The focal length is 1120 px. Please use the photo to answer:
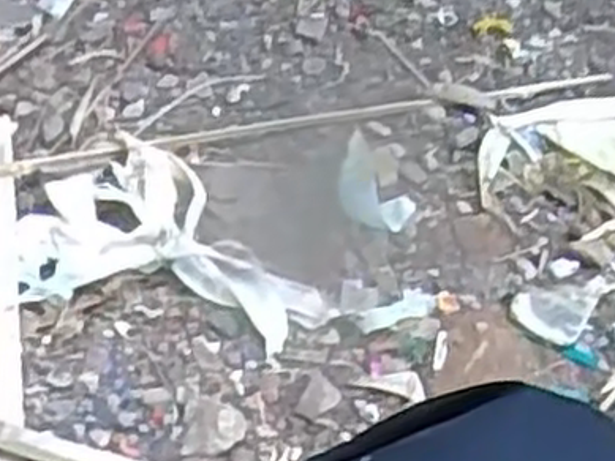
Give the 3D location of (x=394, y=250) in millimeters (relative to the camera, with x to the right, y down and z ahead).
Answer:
(85, 19, 1096)

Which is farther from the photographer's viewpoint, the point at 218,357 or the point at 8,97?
the point at 8,97

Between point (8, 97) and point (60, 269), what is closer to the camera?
point (60, 269)

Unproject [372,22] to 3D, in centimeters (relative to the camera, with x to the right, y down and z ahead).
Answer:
(7.8, -25.0, 134.2)

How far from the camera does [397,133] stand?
1.210 m

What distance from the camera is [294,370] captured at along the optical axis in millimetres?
1014

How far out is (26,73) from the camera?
1274mm

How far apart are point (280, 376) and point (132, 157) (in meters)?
0.292

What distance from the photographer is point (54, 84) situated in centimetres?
126.9

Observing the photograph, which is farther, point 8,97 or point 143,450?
point 8,97

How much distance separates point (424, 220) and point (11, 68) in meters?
0.504

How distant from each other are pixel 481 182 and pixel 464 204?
0.109 ft

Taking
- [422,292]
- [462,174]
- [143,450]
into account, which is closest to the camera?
[143,450]

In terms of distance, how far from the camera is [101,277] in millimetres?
1047

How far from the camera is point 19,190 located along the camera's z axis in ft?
3.769

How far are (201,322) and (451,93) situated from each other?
0.413 meters

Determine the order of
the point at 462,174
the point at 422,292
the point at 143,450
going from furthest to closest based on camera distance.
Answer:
the point at 462,174
the point at 422,292
the point at 143,450

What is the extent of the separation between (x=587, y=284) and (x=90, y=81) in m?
0.594

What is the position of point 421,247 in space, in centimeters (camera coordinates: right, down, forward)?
(11.1, 1.6, 109.9)

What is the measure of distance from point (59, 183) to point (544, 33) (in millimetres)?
591

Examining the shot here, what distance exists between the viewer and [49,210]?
3.681 feet

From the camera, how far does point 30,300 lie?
3.400ft

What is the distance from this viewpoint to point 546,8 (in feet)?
4.436
